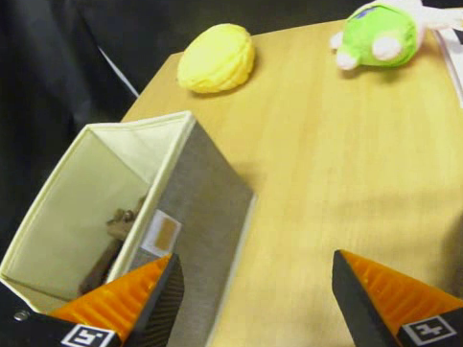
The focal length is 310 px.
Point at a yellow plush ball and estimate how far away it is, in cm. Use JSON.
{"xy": [216, 57], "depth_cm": 56.9}
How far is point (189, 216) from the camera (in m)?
0.284
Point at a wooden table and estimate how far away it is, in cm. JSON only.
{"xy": [371, 154], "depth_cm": 38.8}
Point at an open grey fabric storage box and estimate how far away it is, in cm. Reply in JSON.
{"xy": [197, 202], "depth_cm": 29.8}
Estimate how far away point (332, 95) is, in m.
0.498
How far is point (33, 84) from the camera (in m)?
0.828
